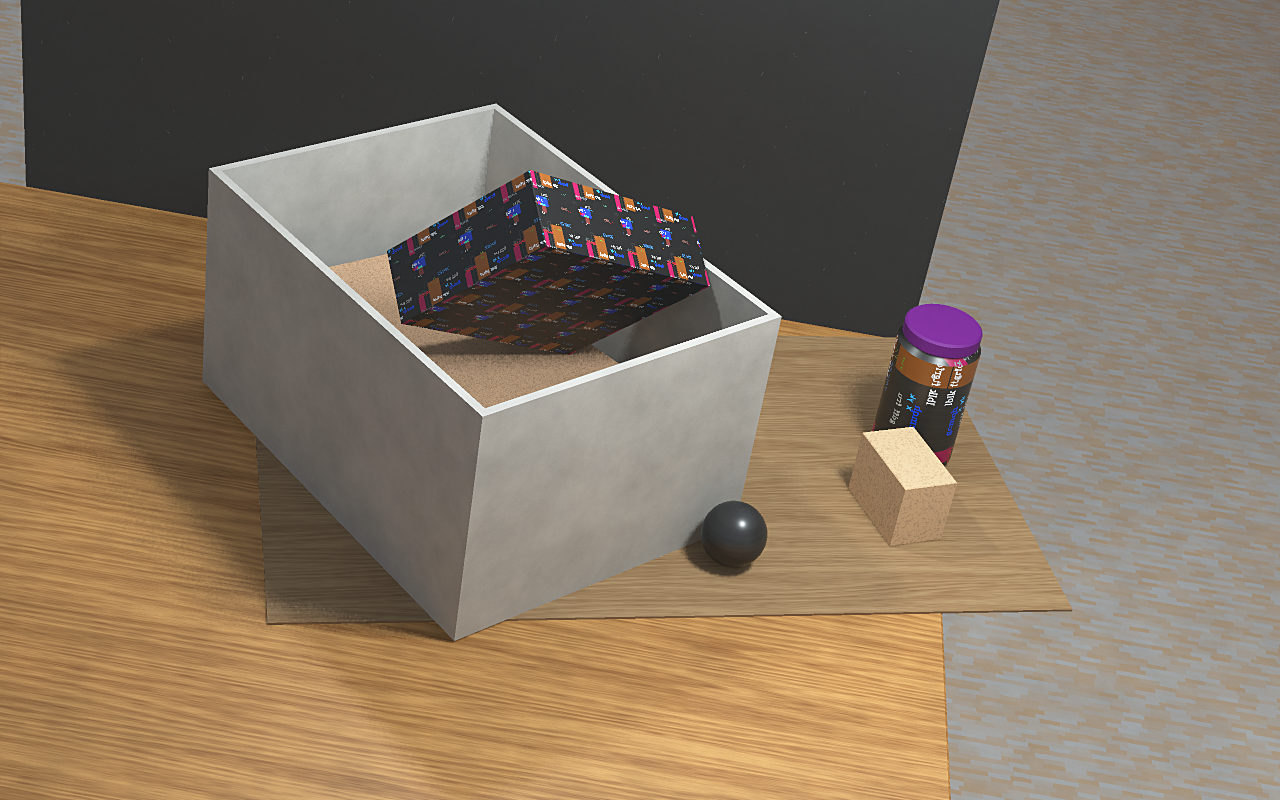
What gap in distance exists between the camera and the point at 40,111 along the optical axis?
7.440 ft

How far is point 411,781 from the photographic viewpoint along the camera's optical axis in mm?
1484

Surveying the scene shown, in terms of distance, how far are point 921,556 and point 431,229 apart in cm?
52.5

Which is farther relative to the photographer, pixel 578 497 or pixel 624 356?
pixel 624 356

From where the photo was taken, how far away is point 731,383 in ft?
5.464

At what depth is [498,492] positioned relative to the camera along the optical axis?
1545 millimetres

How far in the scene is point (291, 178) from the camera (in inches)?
69.83

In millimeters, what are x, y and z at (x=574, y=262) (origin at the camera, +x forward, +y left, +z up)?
(1580, 51, 107)

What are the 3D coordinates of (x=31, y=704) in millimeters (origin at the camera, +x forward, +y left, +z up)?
(1491, 446, -223)

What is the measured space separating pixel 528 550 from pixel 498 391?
156mm

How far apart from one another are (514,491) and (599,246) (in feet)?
0.667

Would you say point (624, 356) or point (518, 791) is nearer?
point (518, 791)

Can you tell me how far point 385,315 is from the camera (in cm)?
174.8

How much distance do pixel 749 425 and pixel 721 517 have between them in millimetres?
81

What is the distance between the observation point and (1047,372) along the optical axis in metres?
3.377

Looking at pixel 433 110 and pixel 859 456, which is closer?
pixel 859 456

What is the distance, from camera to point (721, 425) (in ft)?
5.540
